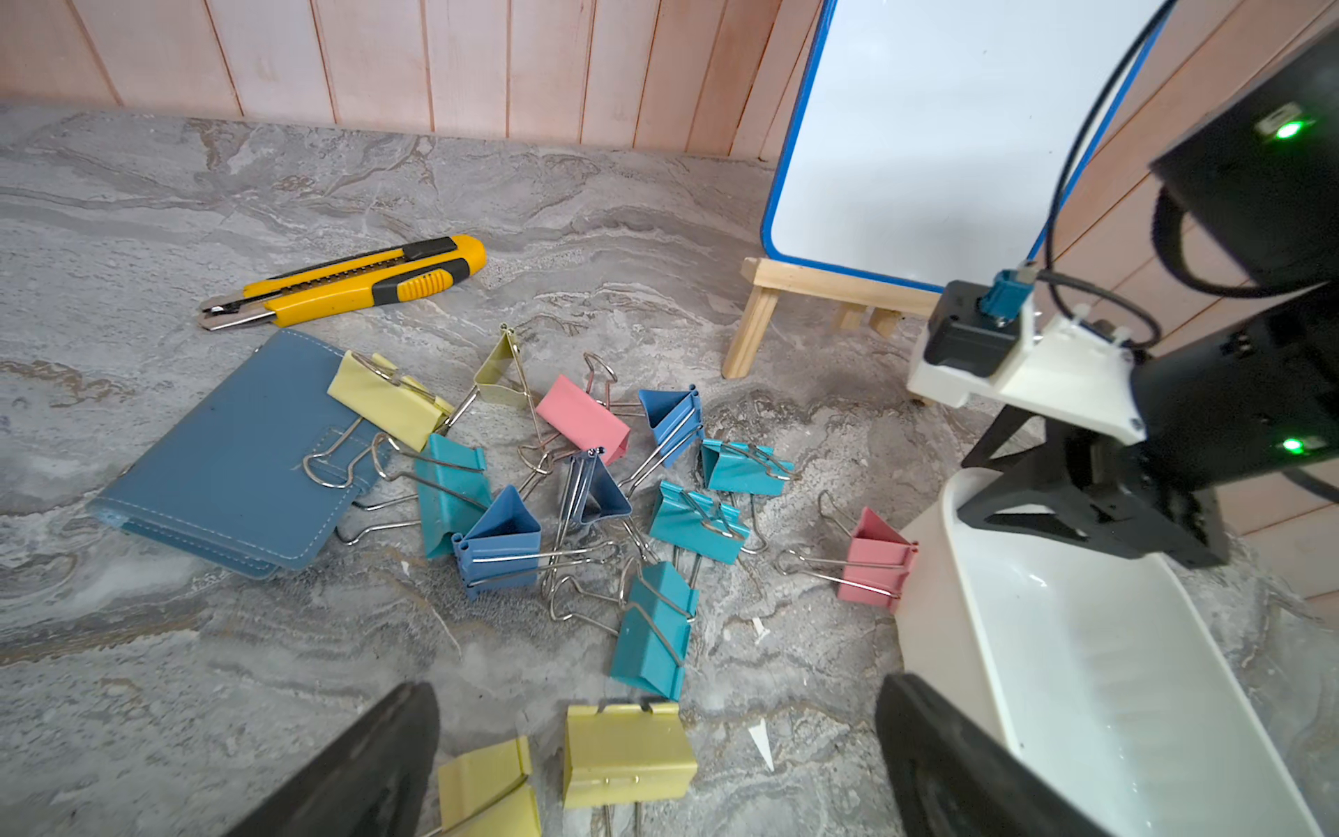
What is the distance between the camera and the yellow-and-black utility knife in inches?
11.2 inches.
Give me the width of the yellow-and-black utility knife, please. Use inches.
1.2 inches.
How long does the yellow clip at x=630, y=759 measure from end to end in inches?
2.0 inches.
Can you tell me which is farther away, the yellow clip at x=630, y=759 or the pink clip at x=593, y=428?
The pink clip.
